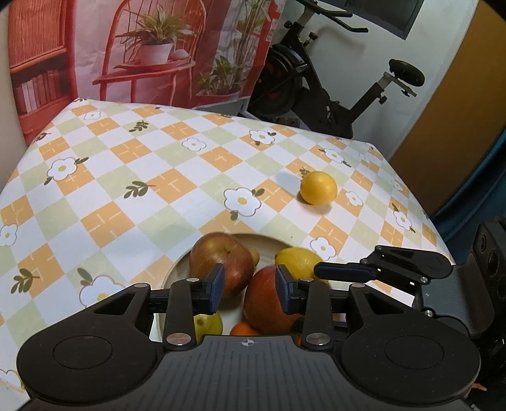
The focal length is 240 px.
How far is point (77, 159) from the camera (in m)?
0.301
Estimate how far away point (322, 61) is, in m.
1.255
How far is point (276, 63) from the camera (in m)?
1.175
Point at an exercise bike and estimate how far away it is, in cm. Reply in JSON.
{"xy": [280, 92], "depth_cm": 128.2}
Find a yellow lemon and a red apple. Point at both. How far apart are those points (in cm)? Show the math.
Yellow lemon: pixel (318, 187), depth ≈ 34.6 cm
Red apple: pixel (215, 247), depth ≈ 20.9 cm
Offset in the image plane ≈ 15.3 cm
Depth offset = 34.6 - 20.9 = 13.7 cm
Distance = √(offset in the image plane² + depth offset²) = √(15.3² + 13.7²) = 20.5 cm
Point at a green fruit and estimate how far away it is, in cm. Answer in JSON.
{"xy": [206, 324], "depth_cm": 17.1}
